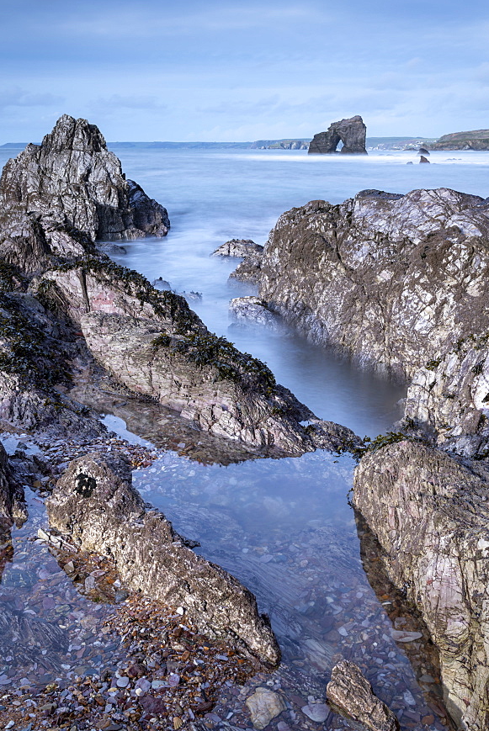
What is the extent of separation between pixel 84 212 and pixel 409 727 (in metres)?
38.4

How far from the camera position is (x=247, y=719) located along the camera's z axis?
5323 millimetres

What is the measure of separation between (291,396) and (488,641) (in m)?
8.33

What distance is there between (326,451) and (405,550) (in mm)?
3822

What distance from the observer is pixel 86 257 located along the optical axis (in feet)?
61.0

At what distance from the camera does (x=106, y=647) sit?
6.00 metres

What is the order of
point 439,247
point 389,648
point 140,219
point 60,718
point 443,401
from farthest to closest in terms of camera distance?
point 140,219 → point 439,247 → point 443,401 → point 389,648 → point 60,718

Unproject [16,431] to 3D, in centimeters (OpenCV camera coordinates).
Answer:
(-418, 120, 1037)

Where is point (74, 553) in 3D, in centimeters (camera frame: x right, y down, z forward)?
(-223, 247, 744)

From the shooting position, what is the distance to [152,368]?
488 inches

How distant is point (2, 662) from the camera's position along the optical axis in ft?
18.8

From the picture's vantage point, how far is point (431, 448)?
8061mm

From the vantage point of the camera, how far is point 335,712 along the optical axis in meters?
5.49

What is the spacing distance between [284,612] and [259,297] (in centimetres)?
1817

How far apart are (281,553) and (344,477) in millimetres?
2693

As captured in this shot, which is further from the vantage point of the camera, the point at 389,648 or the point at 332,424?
the point at 332,424

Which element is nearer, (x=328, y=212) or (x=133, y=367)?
(x=133, y=367)

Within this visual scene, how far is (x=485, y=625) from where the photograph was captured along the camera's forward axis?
568 cm

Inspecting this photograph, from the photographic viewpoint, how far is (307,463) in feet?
34.4

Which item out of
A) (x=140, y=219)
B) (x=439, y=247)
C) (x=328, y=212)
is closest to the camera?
(x=439, y=247)

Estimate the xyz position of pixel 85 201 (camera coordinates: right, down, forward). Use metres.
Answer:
(-11.07, -11.43, 39.12)

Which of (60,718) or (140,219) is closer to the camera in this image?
(60,718)

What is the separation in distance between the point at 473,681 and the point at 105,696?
3.56 meters
